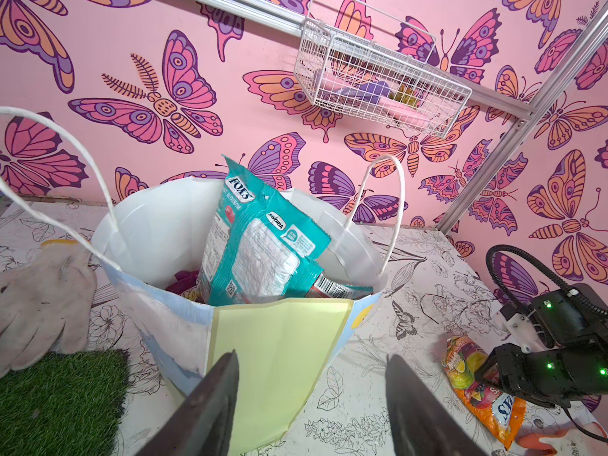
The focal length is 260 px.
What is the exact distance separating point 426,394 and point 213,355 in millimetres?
160

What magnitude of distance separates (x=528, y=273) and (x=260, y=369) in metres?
0.816

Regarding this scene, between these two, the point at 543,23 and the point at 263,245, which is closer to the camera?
the point at 263,245

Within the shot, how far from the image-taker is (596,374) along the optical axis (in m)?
0.314

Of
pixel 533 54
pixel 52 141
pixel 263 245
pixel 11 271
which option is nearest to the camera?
pixel 263 245

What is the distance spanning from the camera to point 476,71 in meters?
0.595

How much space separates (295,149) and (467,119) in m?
0.482

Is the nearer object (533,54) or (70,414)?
(70,414)

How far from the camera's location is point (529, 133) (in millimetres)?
704

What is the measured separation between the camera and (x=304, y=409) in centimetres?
38.5

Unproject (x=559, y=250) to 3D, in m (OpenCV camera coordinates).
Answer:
(0.650, 0.054, 0.635)

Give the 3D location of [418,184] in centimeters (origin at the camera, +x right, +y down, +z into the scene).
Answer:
(35.5, -12.6, 78.4)

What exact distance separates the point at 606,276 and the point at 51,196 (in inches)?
47.51

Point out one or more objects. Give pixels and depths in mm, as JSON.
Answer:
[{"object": "grey-white glove", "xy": [35, 300], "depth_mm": 374}]

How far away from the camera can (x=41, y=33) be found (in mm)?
386

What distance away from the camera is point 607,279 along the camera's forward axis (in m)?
0.556

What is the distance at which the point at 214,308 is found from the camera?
0.168m

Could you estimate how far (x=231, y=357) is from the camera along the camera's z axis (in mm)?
91
